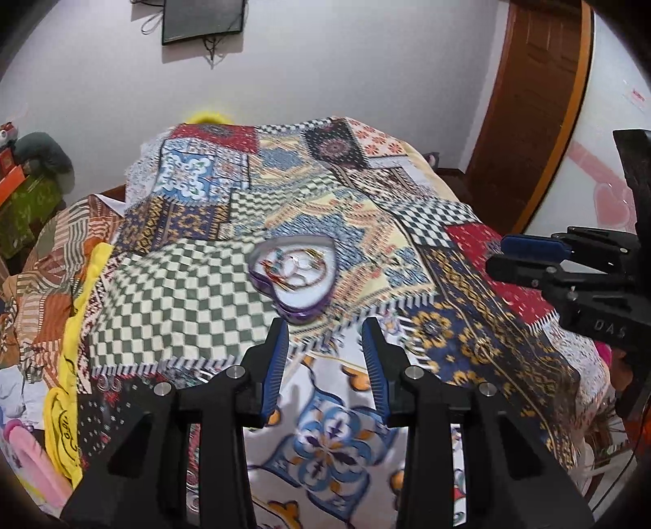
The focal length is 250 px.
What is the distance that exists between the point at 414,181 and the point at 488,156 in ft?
5.46

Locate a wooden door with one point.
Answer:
(529, 106)

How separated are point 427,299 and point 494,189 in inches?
77.58

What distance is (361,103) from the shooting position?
4.263 ft

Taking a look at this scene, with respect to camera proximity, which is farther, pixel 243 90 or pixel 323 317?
pixel 243 90

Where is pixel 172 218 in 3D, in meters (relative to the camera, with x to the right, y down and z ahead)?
(-0.269, -0.077, 0.374)

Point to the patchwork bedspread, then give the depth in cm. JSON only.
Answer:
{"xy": [195, 293], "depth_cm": 25.5}

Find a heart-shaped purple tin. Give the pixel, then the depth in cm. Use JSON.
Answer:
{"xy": [294, 277], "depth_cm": 25.7}

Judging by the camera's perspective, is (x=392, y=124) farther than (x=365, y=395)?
Yes

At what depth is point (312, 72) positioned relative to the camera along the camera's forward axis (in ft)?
3.50

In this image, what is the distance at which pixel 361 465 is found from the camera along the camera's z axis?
0.12 metres

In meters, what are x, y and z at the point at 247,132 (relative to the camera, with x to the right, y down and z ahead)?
(-0.236, -0.388, 0.649)

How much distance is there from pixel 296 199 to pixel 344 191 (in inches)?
3.08

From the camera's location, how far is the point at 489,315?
0.23 m

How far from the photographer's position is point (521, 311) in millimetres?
232

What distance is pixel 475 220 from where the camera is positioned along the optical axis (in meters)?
0.38

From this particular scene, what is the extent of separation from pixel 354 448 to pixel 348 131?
0.76 m

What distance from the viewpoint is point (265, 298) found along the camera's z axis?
0.27 meters

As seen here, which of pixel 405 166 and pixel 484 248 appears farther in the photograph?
pixel 405 166

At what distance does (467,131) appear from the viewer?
1.70 meters
